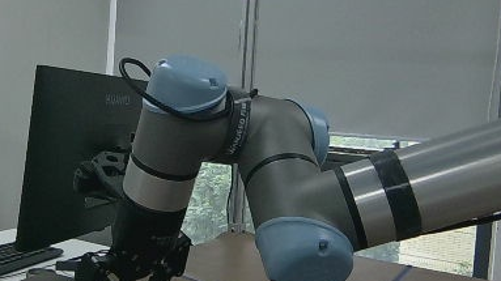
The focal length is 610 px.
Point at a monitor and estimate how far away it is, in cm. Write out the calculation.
Location: (86, 113)
Endpoints: (70, 236), (90, 73)
Span in the image = sqrt((90 - 70)**2 + (236 - 73)**2) = 164 px
Actual span ~ 31.2 cm
Depth = focal length * actual span / span in the image = 610 * 31.2 / 164 = 116.0 cm
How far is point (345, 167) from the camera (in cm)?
52.5
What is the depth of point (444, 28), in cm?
231.9
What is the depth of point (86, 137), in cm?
115.8
